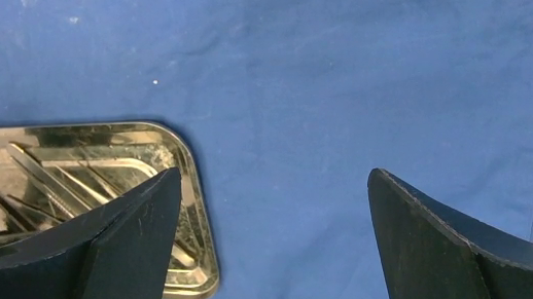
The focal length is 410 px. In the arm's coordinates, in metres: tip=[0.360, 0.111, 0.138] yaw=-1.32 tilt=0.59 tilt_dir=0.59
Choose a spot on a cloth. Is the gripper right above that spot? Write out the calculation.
Cloth: pixel (344, 31)
Going straight down, the gripper lands at: (316, 98)
Error right in the picture ≈ 0.015 m
Error up in the picture ≈ 0.043 m
Picture right, in the arm's axes = (cos(yaw), sin(yaw)) = (cos(-1.32), sin(-1.32)) = (0.248, -0.969)
Picture up, in the arm's axes = (-sin(yaw), cos(yaw)) = (0.969, 0.248)
Move = error right × picture right + error up × picture up = 0.015 × (0.248, -0.969) + 0.043 × (0.969, 0.248) = (0.045, -0.004) m
New position = tip + move = (0.360, 0.111) + (0.045, -0.004) = (0.405, 0.107) m
Length of the move = √(0.045² + (-0.004)²) = 0.045 m
Lined up (within 0.02 m)? 0.045 ≥ 0.02, so no
